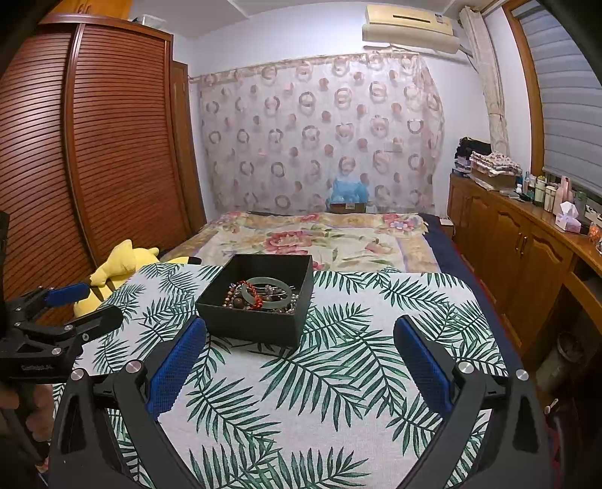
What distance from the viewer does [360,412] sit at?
0.585 ft

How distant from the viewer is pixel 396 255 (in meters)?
0.984

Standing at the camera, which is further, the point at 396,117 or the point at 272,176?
the point at 272,176

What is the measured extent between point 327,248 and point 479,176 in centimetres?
132.3

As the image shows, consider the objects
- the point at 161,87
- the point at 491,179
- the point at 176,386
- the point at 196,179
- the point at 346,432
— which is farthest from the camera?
the point at 196,179

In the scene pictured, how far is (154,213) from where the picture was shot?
42.52 inches

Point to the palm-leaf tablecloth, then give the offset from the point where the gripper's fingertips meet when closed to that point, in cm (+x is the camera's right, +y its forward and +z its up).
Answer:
(338,361), offset (4.3, 10.9, -8.4)

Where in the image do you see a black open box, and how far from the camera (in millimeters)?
(260, 320), 247 millimeters

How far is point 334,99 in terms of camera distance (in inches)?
66.06

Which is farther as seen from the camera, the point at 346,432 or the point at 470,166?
the point at 470,166

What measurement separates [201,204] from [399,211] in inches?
79.02

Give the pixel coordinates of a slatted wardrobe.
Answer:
(94, 150)

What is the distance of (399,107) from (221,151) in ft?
5.639

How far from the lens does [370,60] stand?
1.419m

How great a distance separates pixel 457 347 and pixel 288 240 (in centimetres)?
105.0

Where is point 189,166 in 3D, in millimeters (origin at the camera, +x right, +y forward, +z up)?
(-1105, 2014, 871)

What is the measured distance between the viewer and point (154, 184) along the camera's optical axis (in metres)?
1.060

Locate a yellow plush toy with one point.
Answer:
(120,267)

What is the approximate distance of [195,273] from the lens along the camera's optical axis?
1.422 ft

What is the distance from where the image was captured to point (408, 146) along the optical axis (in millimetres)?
1706

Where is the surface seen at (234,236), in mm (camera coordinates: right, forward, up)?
(-382, 1317, 103)
